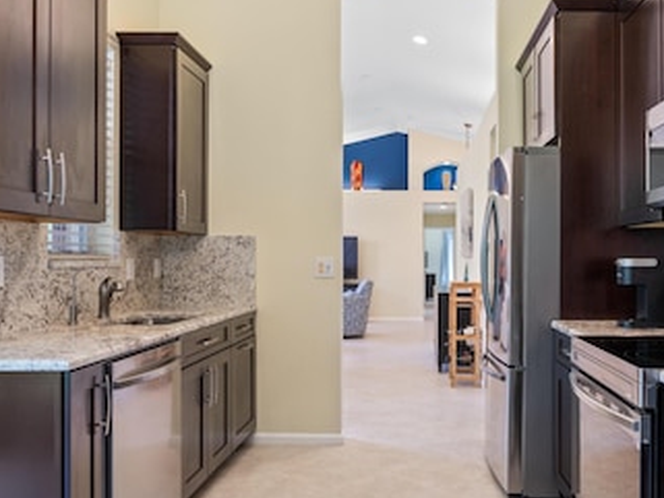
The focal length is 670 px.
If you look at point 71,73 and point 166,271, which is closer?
point 71,73

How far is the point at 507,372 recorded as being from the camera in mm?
3084

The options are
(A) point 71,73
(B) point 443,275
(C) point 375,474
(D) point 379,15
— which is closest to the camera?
(A) point 71,73

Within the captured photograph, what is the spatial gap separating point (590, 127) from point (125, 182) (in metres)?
2.39

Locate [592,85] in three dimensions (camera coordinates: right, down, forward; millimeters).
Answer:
(1218, -763, 3007)

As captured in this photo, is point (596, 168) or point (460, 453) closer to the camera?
point (596, 168)

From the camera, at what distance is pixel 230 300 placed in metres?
4.22

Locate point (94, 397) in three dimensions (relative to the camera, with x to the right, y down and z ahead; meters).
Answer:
(-0.73, 0.47, 2.24)

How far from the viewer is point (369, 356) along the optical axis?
797 cm

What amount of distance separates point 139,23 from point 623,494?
354 centimetres

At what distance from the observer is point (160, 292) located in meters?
4.23

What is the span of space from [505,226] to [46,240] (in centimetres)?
203

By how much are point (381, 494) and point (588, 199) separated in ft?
5.70

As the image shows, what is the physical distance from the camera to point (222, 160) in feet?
14.0

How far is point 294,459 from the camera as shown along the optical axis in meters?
3.88

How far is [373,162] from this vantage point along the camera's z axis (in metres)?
13.8

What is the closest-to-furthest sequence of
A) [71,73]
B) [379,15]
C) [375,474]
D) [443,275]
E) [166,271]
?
[71,73] < [375,474] < [166,271] < [379,15] < [443,275]

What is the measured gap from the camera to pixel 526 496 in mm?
3046

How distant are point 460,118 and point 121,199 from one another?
840 cm

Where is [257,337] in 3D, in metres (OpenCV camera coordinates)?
(-0.43, 0.54, 4.19)

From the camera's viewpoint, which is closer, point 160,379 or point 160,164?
point 160,379

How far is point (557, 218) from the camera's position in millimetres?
3022

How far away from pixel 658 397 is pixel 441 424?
3067 mm
